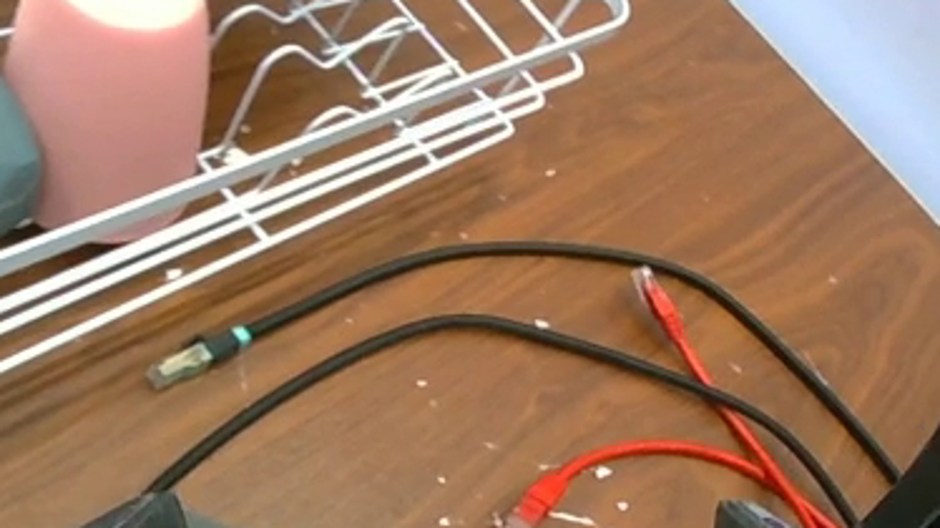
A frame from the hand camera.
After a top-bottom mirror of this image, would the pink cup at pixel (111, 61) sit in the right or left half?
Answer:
Left.
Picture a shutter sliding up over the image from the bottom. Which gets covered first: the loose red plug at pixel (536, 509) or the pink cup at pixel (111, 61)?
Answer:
The loose red plug.
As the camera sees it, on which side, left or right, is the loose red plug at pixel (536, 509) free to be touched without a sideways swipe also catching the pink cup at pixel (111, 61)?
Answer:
Right.
